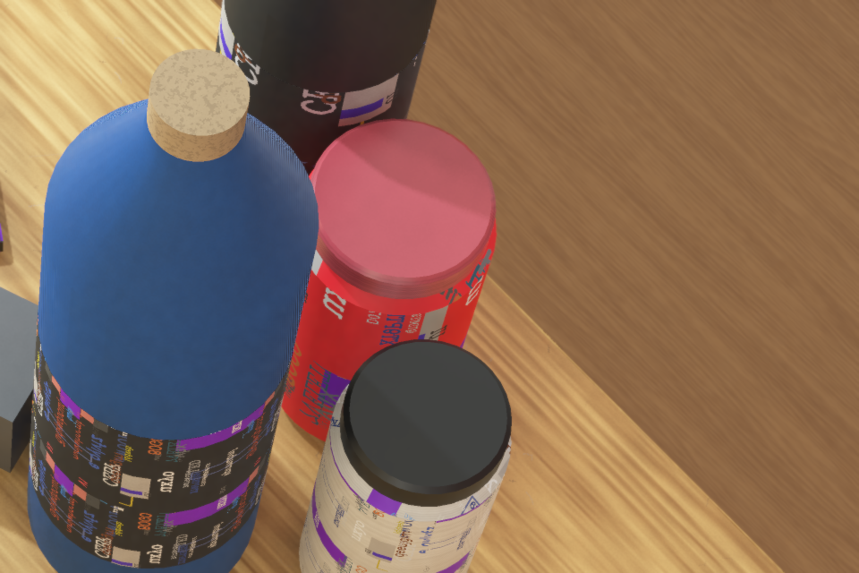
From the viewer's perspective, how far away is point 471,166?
3.818ft

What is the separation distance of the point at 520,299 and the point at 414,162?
119.4cm

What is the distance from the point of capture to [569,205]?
2393mm

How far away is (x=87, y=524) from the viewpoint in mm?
1166

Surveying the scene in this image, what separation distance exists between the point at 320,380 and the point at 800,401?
3.843 ft

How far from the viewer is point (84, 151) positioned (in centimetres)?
102.3

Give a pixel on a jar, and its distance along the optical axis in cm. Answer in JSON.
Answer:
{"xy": [388, 255], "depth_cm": 114.3}

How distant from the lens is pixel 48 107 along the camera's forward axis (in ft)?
4.316

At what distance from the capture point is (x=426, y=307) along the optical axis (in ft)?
3.794

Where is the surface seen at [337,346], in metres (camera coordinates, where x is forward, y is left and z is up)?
(1.187, 0.034, -0.022)

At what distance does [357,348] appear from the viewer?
118.3 centimetres

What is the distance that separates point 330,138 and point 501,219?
1192 millimetres

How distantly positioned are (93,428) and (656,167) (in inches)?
53.57

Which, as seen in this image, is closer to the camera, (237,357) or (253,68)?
(237,357)

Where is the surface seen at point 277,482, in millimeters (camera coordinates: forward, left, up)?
(1254, 59, -76)

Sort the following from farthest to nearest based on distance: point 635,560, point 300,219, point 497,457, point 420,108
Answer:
point 420,108 > point 635,560 > point 497,457 > point 300,219

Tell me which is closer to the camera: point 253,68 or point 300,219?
point 300,219

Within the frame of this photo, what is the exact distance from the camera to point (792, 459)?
7.622ft
